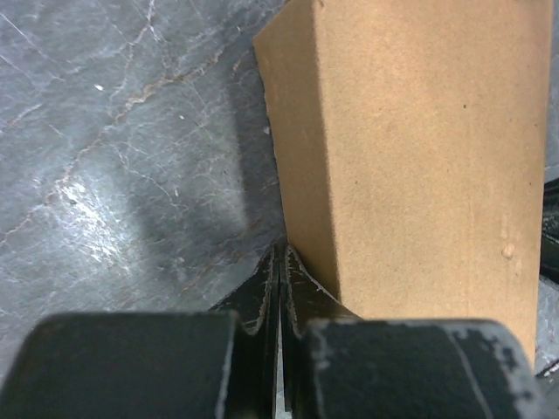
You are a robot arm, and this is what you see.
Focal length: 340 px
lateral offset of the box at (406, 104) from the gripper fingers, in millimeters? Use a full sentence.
The side-to-side move that centers the gripper on the box at (406, 104) is 39 mm to the right.
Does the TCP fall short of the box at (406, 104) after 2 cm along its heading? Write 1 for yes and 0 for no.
0
